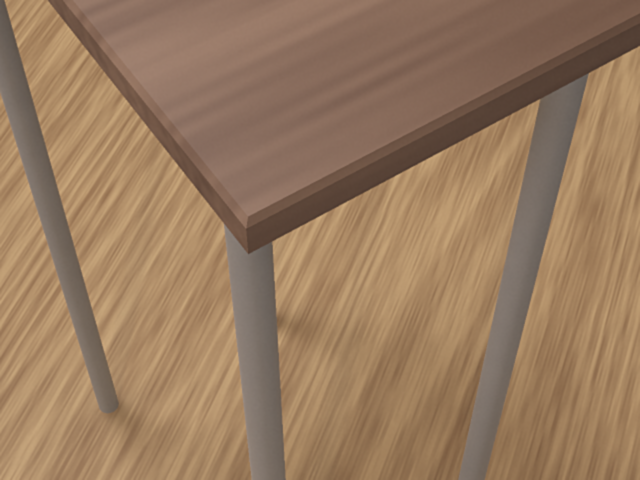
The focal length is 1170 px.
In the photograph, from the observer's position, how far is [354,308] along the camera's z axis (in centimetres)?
47.9

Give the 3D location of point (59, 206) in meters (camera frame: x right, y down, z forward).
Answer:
(-0.078, -0.010, 0.351)

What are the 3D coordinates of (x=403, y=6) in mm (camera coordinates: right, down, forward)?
(13, -38, 188)

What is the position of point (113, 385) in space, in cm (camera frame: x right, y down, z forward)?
(-7.8, 5.5, 44.1)

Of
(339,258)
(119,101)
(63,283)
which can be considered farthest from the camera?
(119,101)

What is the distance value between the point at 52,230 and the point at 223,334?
0.13 m

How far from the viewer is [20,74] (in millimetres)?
306

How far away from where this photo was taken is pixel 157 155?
1.733 feet

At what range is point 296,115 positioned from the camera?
0.569 ft

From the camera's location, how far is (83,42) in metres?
0.19

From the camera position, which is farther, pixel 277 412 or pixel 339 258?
pixel 339 258

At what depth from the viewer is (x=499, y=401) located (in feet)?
1.02

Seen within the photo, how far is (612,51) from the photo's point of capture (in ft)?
0.62

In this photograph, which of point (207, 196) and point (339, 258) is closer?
point (207, 196)

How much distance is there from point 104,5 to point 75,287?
20.7cm

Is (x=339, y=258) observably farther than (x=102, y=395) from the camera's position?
Yes

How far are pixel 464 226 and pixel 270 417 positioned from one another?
11.06 inches

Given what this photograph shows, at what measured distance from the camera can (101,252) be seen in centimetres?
49.6

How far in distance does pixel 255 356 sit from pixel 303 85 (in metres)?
0.06

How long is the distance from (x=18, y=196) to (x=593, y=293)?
251 mm

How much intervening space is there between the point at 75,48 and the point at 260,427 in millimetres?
372

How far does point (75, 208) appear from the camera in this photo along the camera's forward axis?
0.51m

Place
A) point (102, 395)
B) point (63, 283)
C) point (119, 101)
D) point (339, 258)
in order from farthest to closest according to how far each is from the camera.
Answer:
point (119, 101) → point (339, 258) → point (102, 395) → point (63, 283)
